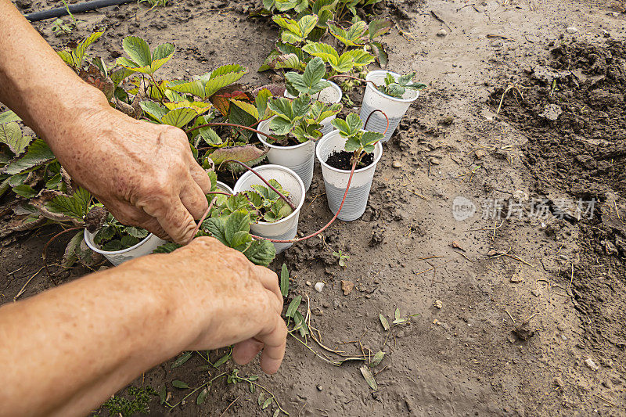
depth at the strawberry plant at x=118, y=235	38 cm
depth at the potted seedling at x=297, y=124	43 cm
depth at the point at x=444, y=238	44 cm
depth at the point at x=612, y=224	43 cm
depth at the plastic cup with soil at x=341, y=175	41 cm
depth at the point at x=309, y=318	39 cm
